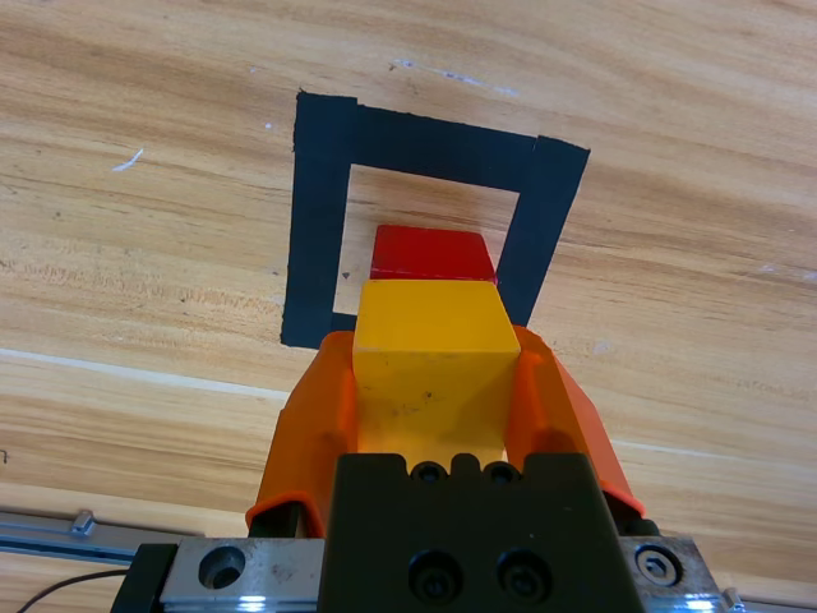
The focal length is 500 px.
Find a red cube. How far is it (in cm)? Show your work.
Location: (432, 253)
Endpoints: (374, 251), (490, 256)
Size in pixels = sqrt((490 - 374)^2 + (256 - 251)^2) = 116 px
Actual size ≈ 4.0 cm
Depth = focal length * actual size / size in pixels = 500 * 4.0 / 116 = 17.2 cm
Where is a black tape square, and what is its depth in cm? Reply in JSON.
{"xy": [319, 230], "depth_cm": 19.1}
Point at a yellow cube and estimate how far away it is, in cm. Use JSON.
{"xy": [434, 351], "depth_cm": 12.0}
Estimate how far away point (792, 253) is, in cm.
19.4
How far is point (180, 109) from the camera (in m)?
0.169
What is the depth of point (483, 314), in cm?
13.2
